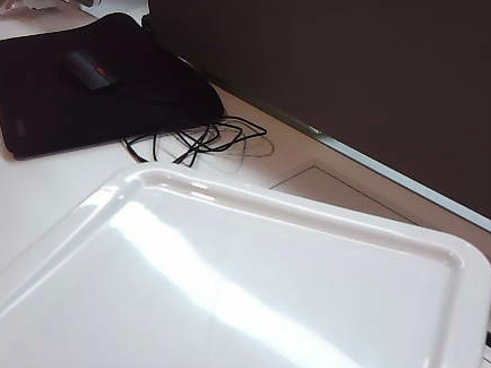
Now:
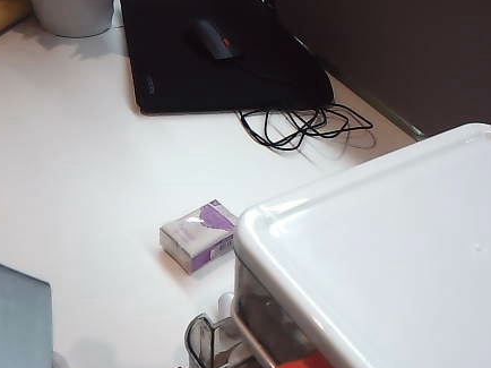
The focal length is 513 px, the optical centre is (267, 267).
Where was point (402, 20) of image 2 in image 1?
[272, 19]
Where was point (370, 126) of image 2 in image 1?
[264, 132]
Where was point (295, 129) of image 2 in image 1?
[187, 148]
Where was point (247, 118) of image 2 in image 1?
[133, 145]
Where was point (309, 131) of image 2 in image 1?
[201, 148]
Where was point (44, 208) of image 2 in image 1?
out of view
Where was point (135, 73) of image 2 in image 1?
[2, 117]
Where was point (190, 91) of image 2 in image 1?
[65, 126]
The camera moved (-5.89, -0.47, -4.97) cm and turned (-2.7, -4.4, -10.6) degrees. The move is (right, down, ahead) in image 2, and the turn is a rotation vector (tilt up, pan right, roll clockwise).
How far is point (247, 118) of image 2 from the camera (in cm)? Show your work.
In image 1: (133, 145)
Lens distortion: small
Without the rotation = (133, 145) rotated by (2.7, 4.4, 10.6) degrees = (199, 102)
Disparity in x = 199 − 247 = -48 px
Pixels from centre = 199 − 267 = -68 px
Depth = (focal length × move right − pixels from centre × move ahead) ÷ disparity = (513 × (-5.89) − (-68) × (-4.97)) ÷ (-48) = (-3021.57 − 337.96) ÷ (-48) = -3359.53 ÷ (-48) = 70.0 cm
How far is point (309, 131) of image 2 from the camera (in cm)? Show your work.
In image 1: (201, 148)
Lens distortion: small
Without the rotation = (201, 148) rotated by (2.7, 4.4, 10.6) degrees = (265, 116)
Disparity in x = 265 − 309 = -44 px
Pixels from centre = 265 − 267 = -2 px
Depth = (focal length × move right − pixels from centre × move ahead) ÷ disparity = (513 × (-5.89) − (-2) × (-4.97)) ÷ (-44) = (-3021.57 − 9.94) ÷ (-44) = -3031.51 ÷ (-44) = 68.9 cm
